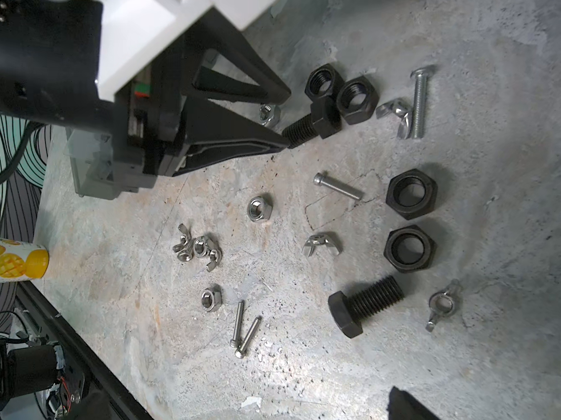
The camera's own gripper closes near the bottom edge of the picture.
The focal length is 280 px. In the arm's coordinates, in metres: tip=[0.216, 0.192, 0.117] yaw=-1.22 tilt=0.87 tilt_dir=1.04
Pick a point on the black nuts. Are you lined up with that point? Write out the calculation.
Black nuts: pixel (410, 193)
Spot straight below the gripper: (348, 356)
Offset right in the image: about 0.044 m
Offset up in the image: about 0.094 m
Image right, in the arm's axes = (cos(yaw), sin(yaw)) = (cos(-1.22), sin(-1.22)) = (0.344, -0.939)
Image up, in the arm's axes = (-sin(yaw), cos(yaw)) = (0.939, 0.344)
Move = offset right * image right + offset up * image up = 0.044 * (0.344, -0.939) + 0.094 * (0.939, 0.344) = (0.103, -0.009) m
Target = tip + move = (0.216, 0.192) + (0.103, -0.009) = (0.319, 0.183) m
Length of the move = sqrt(0.103^2 + (-0.009)^2) = 0.103 m
Lined up (within 0.02 m)? 0.103 >= 0.02, so no
